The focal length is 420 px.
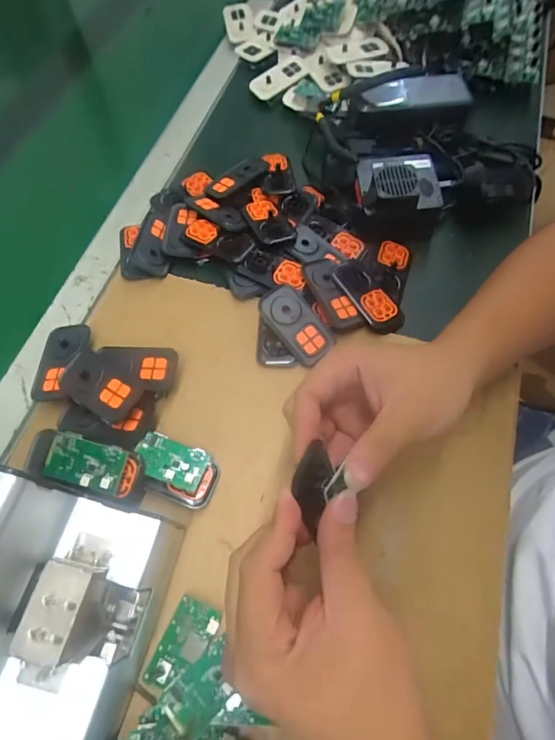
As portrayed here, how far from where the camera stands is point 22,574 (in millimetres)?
236

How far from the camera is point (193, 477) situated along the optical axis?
0.32 meters

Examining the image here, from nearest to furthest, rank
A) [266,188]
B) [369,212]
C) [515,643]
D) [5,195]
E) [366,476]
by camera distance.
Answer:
[366,476], [515,643], [369,212], [266,188], [5,195]

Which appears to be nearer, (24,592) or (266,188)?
(24,592)

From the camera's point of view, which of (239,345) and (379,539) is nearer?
(379,539)

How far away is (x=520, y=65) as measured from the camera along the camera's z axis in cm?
48.9

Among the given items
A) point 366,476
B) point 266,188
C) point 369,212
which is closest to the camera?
point 366,476

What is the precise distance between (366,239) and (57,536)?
0.37 m

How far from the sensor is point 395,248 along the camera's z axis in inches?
16.55

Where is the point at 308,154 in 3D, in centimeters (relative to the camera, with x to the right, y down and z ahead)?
(3.6, -25.2, 48.0)

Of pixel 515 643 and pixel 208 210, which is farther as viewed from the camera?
pixel 208 210

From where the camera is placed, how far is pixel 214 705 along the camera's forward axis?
254 mm

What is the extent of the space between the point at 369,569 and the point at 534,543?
0.418 ft

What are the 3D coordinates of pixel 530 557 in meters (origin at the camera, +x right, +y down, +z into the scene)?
(0.190, 0.141, 0.317)

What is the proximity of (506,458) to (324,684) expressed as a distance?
0.24m

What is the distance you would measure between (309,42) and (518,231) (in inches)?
14.16

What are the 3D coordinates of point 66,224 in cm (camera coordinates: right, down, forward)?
(-46.5, -32.3, 90.9)

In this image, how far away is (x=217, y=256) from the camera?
40.7 centimetres

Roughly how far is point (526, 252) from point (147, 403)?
34.6 cm

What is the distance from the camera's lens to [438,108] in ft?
1.48

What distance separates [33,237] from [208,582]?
797 millimetres

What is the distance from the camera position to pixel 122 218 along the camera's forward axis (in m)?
0.45

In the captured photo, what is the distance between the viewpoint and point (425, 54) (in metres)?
0.50
